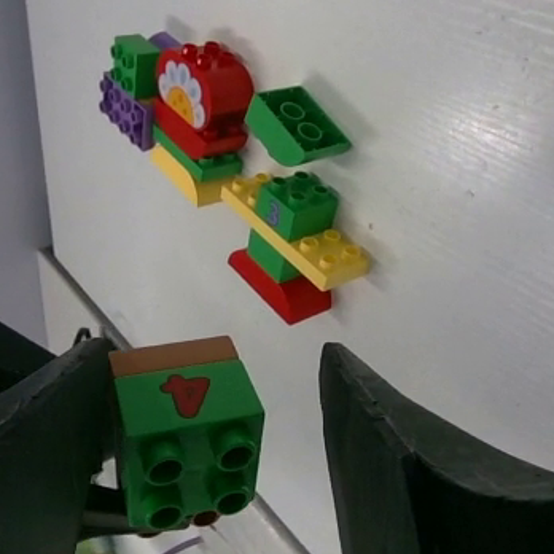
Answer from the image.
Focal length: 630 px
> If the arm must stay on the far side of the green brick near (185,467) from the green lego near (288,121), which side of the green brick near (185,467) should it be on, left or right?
left
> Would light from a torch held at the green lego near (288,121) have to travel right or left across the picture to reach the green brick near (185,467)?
left
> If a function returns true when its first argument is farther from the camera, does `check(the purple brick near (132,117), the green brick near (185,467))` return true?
yes
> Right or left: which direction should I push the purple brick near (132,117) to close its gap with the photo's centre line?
right
